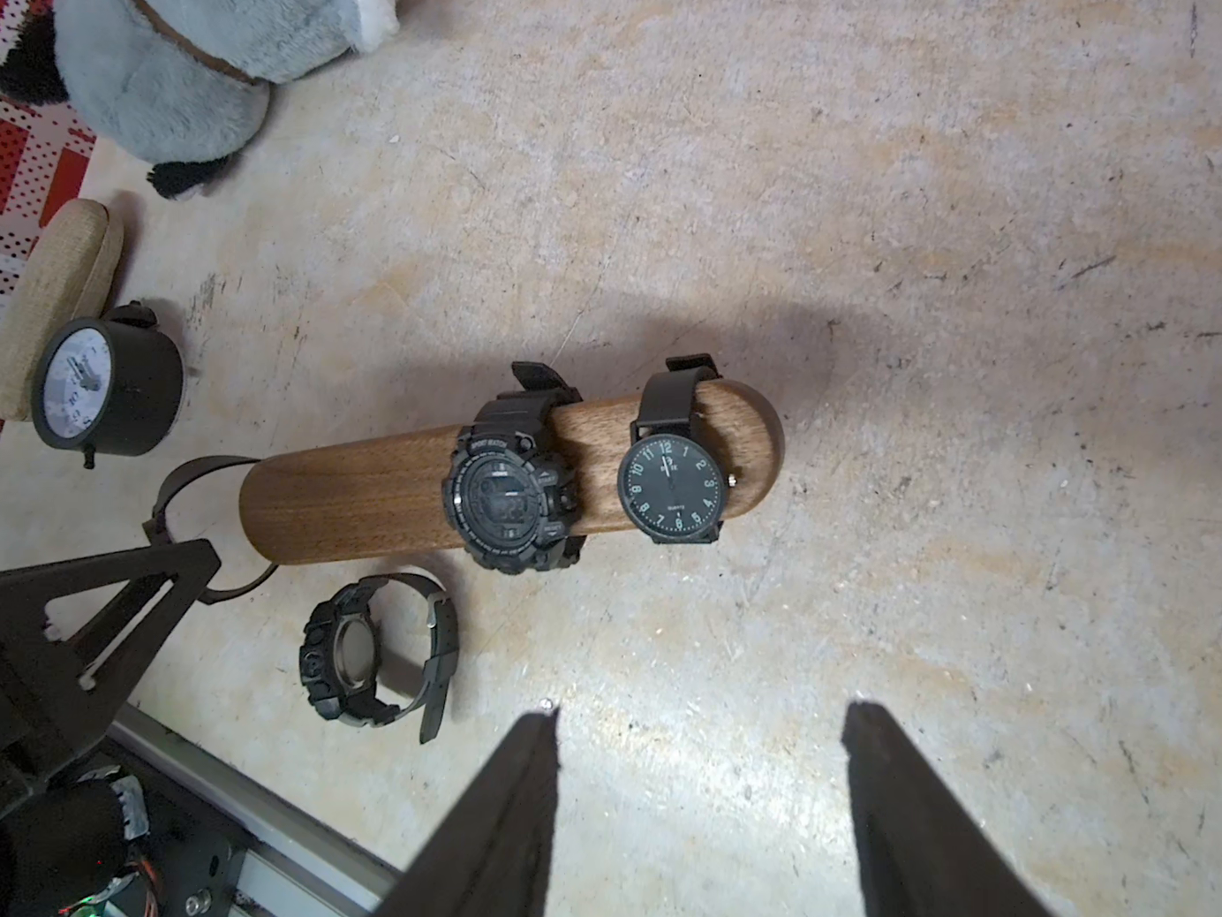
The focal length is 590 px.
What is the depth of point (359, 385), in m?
0.38
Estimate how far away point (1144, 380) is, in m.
0.25
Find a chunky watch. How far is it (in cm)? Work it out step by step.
Location: (344, 637)
Edges: (304, 628), (456, 668)
Size in the image = √((456 − 304)² + (668 − 628)²) = 157 px
Real size ≈ 7.7 cm
Distance = focal length × real size / size in the image = 590 × 7.7 / 157 = 28.9 cm
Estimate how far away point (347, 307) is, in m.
0.39
